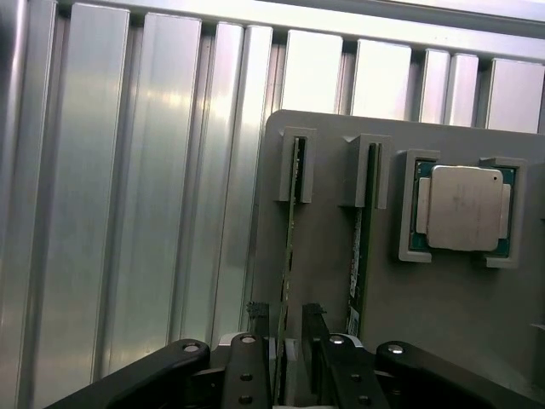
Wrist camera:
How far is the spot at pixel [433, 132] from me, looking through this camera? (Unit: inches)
Close to 7.3 inches.
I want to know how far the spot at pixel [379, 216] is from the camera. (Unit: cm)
Looks like 18.2 centimetres.
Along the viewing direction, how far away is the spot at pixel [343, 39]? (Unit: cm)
Approximately 19.0 centimetres.
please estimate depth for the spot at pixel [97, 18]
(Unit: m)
Roughly 0.183 metres.
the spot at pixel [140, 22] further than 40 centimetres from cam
No.
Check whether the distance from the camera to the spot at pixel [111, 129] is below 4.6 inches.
No.
